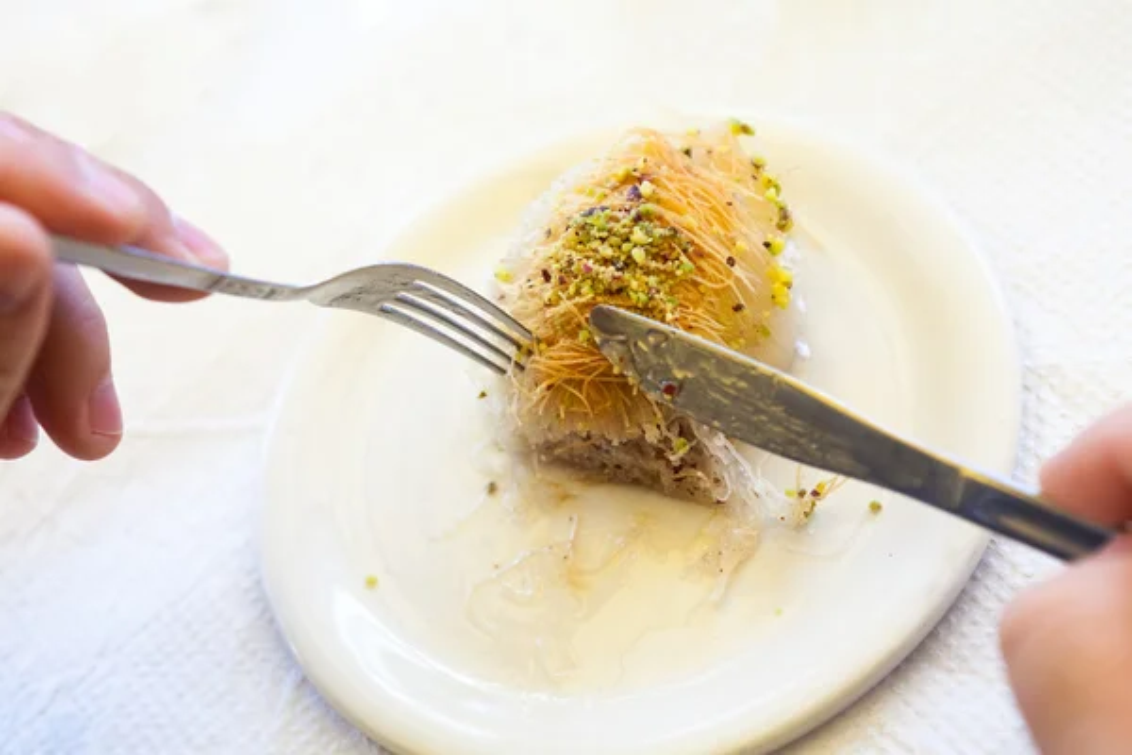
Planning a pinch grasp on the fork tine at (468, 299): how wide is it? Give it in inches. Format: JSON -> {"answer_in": 0.2}
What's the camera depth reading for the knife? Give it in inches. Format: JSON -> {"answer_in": 11.2}
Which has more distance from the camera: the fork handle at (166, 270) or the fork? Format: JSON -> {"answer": "fork"}
